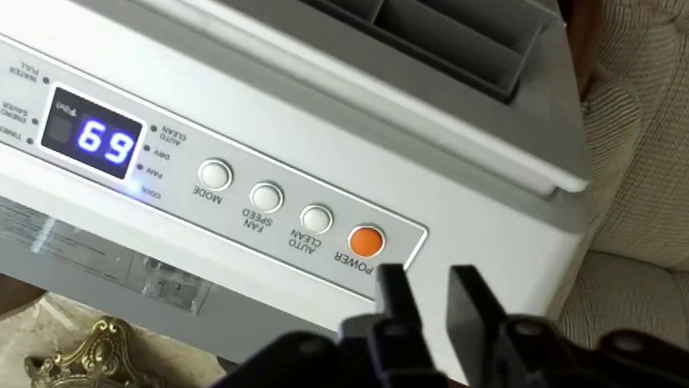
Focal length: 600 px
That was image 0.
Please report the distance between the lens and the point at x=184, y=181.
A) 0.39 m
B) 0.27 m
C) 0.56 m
B
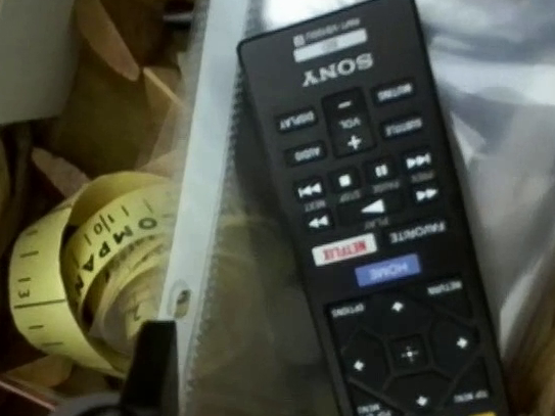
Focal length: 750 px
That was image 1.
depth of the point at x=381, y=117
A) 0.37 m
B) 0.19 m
B
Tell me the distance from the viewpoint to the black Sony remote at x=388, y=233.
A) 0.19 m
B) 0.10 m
A
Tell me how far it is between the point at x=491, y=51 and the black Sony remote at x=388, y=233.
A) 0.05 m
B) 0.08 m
A
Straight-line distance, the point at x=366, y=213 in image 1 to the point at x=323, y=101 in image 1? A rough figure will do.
0.03 m
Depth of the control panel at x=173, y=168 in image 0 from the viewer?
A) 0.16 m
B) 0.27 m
B
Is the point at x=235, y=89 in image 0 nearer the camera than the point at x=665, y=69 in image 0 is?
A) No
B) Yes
B
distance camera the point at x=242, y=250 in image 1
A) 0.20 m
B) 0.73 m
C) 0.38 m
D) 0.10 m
A
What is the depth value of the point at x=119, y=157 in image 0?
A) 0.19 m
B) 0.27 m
B
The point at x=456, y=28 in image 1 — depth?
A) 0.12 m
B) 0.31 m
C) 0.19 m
C
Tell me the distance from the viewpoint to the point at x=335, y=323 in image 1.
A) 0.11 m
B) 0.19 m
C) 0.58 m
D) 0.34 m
B
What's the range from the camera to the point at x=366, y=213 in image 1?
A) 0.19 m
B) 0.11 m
A
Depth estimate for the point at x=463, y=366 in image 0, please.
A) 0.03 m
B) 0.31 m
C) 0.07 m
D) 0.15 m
D
